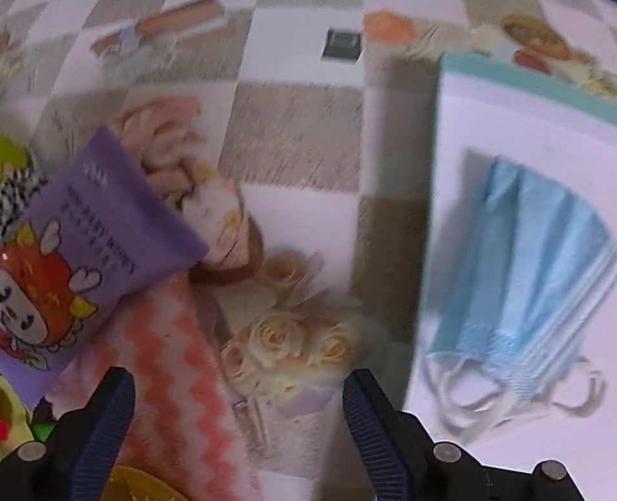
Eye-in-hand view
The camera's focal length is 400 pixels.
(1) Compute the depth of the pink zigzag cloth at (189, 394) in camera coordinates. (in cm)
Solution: I'd estimate 12.7 cm.
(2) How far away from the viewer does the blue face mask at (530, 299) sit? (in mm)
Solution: 128 mm.
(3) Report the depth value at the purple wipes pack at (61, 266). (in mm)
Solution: Roughly 114 mm.
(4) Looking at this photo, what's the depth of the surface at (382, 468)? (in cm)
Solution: Its depth is about 8.1 cm.
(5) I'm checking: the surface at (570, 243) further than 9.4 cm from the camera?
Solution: Yep.
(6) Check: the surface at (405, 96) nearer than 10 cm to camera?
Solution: Nope.
